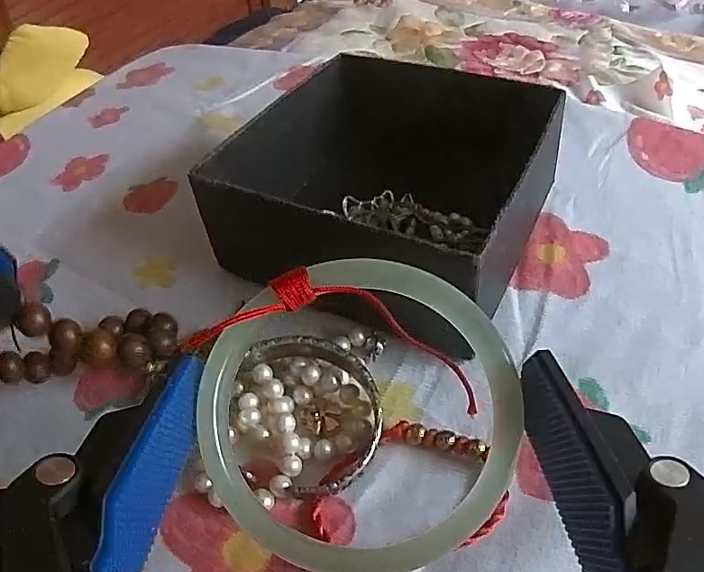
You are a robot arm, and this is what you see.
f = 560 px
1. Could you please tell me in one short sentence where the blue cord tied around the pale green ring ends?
The cord tied around the pale green ring is actually red, and its loose end hangs inside the ring on the right.
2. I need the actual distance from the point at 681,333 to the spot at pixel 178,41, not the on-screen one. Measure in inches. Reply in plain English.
Between the point at 681,333 and the spot at pixel 178,41, the distance is 46.4 in.
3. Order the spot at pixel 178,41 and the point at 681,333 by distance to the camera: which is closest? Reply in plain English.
The nearer to the camera, of the spot at pixel 178,41 and the point at 681,333, is the point at 681,333.
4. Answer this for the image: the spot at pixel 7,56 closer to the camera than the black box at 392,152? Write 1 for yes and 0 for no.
0
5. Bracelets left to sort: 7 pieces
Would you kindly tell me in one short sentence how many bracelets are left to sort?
There are 7 pieces left to sort.
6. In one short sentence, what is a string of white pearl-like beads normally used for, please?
It is normally worn as jewellery.
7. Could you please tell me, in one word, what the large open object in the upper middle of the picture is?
Box
